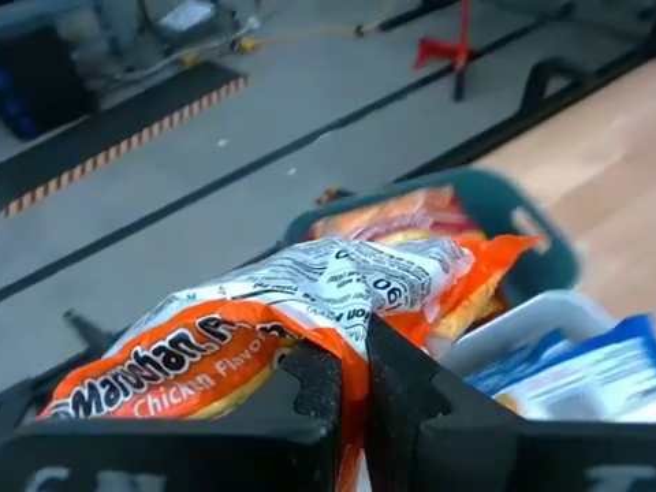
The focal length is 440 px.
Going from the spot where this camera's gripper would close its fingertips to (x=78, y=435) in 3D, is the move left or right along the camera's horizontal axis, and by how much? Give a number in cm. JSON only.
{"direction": "left", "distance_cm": 2.3}

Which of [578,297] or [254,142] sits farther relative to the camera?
[254,142]

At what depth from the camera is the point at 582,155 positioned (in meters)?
0.527

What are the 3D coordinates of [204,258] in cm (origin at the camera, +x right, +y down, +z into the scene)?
(-48.0, 5.1, 168.7)

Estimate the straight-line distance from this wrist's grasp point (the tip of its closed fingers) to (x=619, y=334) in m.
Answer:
0.219

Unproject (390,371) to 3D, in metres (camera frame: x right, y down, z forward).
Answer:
(0.010, 0.021, 0.074)

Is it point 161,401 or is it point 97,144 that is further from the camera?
point 97,144

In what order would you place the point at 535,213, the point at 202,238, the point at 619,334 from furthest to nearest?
1. the point at 202,238
2. the point at 535,213
3. the point at 619,334

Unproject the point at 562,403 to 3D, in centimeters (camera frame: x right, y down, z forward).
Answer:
(11.8, 8.0, 22.8)

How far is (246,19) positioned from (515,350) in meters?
3.402

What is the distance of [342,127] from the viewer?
220.8 cm

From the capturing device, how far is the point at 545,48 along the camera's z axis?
2.530m

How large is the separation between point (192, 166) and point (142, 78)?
44.14 inches

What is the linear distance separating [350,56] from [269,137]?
890 mm

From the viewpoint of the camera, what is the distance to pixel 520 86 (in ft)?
7.545

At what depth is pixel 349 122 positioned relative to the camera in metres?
2.244

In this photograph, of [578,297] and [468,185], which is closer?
[578,297]

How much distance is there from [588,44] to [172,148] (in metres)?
2.326

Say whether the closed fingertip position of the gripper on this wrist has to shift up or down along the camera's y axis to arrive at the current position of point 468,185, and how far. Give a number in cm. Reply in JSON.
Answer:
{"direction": "up", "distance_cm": 7.5}

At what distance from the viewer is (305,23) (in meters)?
3.075

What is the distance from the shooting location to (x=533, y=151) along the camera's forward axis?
0.541 m

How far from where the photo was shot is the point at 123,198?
1987 millimetres

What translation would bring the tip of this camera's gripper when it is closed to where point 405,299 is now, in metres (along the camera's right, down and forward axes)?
(0.016, -0.007, 0.004)

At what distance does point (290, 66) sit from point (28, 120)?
5.101 feet

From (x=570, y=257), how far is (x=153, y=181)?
2029 millimetres

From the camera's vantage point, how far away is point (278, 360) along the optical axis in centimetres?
9.7

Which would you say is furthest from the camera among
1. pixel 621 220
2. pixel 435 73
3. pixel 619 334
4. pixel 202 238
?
pixel 435 73
